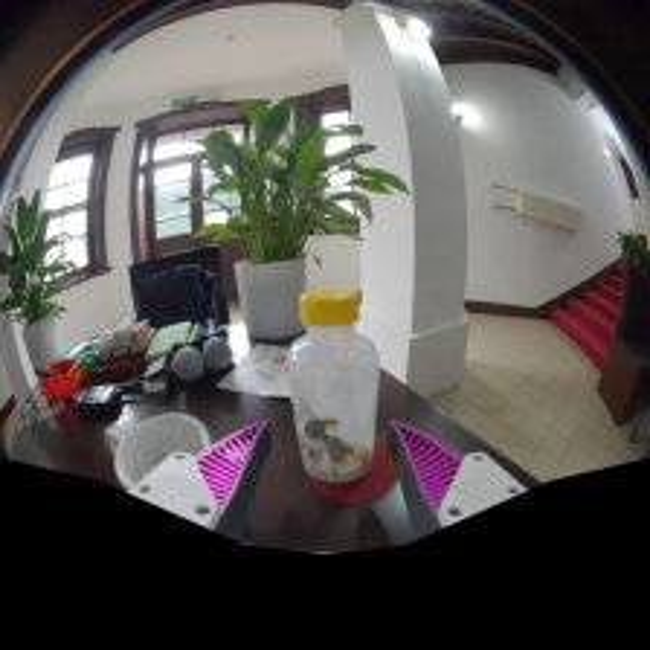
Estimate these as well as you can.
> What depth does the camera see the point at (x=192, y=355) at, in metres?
0.351
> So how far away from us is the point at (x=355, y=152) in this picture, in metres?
0.456
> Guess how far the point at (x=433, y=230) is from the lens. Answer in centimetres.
100.5
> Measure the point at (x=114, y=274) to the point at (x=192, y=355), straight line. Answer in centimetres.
335.3
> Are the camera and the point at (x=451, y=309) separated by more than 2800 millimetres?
No
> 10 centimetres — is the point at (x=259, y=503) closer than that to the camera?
No
